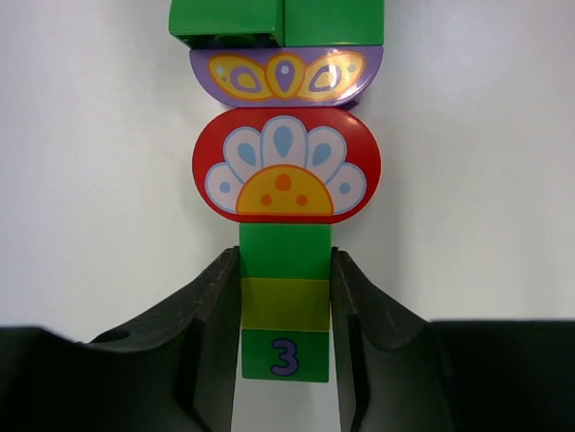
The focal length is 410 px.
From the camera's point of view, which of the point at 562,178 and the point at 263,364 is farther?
the point at 562,178

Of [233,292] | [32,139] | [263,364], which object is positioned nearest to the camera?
[233,292]

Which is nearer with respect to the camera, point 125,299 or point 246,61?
point 246,61

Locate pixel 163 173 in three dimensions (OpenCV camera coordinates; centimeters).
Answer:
(-5.1, -1.8, 16.9)

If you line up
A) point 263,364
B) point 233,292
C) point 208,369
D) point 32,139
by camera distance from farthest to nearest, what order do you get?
point 32,139, point 263,364, point 233,292, point 208,369

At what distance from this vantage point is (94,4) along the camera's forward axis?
0.526ft

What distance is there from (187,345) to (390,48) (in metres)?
0.140

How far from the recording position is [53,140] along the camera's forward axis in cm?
16.8

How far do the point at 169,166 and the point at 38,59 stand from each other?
0.216 feet

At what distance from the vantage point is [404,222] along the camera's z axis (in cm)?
17.1

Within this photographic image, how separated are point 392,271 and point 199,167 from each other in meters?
0.093

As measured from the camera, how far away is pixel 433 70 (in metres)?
0.163

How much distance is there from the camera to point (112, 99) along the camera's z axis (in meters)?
0.165

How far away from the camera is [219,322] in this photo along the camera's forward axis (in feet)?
0.332

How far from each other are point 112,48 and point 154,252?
8.4 centimetres

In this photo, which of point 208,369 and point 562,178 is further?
point 562,178

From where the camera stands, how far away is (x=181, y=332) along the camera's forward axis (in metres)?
0.075

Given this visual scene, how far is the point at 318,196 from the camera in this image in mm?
135

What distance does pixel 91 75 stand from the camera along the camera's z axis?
0.164 metres

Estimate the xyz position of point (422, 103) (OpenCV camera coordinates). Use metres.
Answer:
(0.056, -0.046, 0.164)

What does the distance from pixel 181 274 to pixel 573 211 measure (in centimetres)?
17.3

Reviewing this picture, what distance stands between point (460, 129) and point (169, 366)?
149 millimetres

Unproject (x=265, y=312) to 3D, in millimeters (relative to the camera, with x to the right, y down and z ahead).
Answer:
(-8, 34, 144)
